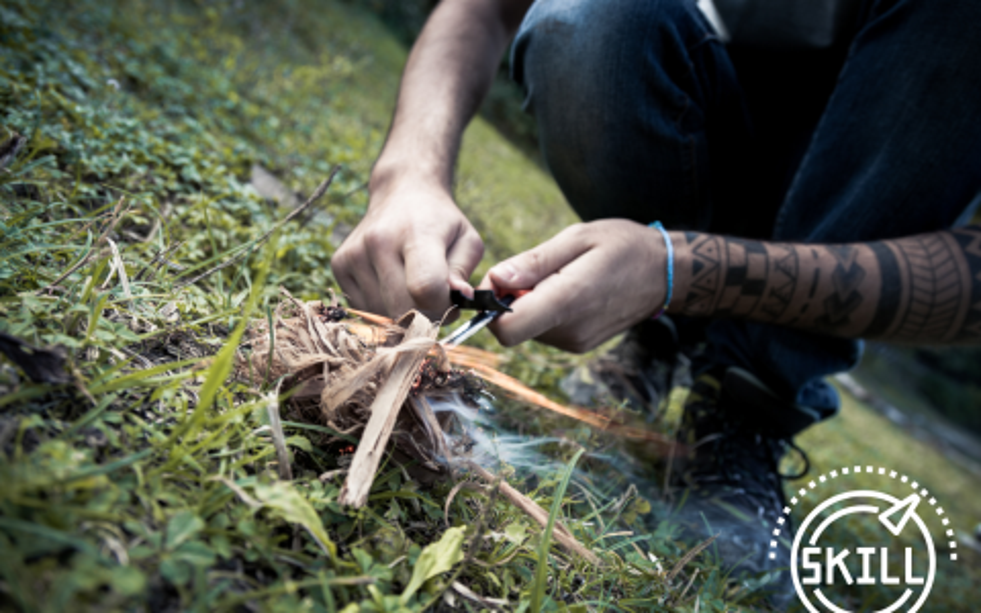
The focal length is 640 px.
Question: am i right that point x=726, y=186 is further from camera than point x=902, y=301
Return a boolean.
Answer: True

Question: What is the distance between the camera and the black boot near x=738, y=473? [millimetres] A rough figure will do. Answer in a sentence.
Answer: The estimated depth of the black boot near x=738, y=473 from the camera is 617 mm.

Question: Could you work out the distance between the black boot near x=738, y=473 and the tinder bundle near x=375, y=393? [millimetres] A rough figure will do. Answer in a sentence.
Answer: A string stretched from the black boot near x=738, y=473 to the tinder bundle near x=375, y=393 would measure 421 mm.

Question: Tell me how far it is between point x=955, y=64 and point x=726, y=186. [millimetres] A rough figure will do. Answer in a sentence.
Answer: Measured in 3D, the distance from point x=955, y=64 to point x=726, y=186 is 251 mm.

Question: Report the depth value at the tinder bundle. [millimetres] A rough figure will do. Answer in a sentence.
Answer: The distance from the camera to the tinder bundle is 345 mm.

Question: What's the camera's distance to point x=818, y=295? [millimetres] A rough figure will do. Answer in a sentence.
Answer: The picture puts point x=818, y=295 at a depth of 582 mm.

